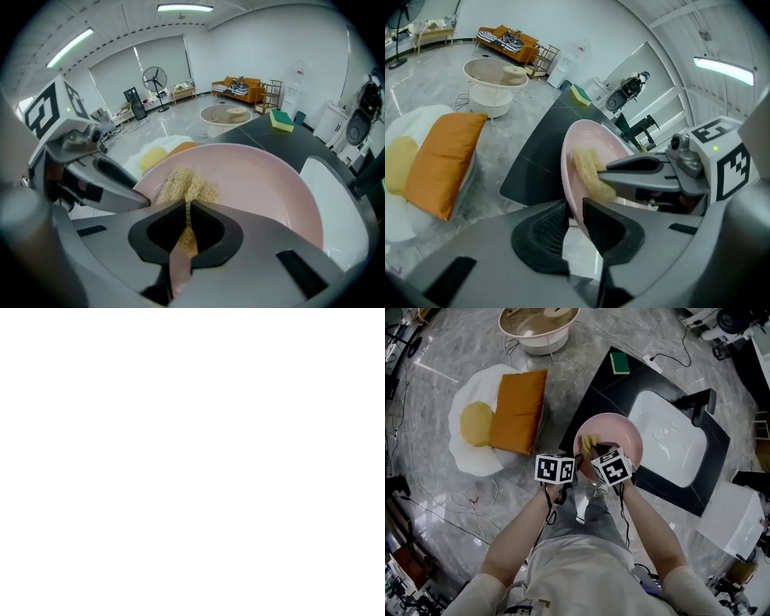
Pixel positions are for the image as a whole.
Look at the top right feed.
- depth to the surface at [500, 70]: 63.9 cm
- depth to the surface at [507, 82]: 52.3 cm
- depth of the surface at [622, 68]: 190.4 cm
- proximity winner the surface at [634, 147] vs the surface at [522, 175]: the surface at [522, 175]
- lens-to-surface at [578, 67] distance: 190.9 cm
